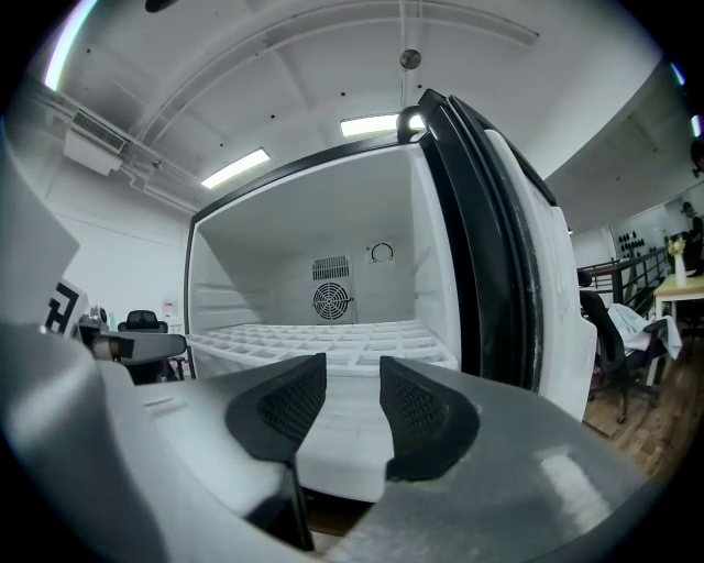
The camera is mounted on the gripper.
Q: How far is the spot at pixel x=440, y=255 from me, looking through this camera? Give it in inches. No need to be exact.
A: 5 inches
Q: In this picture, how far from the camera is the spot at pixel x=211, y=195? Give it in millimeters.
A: 2362 millimeters
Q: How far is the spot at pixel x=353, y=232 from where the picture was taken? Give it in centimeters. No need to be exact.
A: 31 centimeters
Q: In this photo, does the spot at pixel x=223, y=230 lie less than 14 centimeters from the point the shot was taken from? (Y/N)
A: N
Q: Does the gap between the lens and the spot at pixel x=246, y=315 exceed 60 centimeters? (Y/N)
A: N
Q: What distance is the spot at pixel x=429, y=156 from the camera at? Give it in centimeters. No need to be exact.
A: 13 centimeters
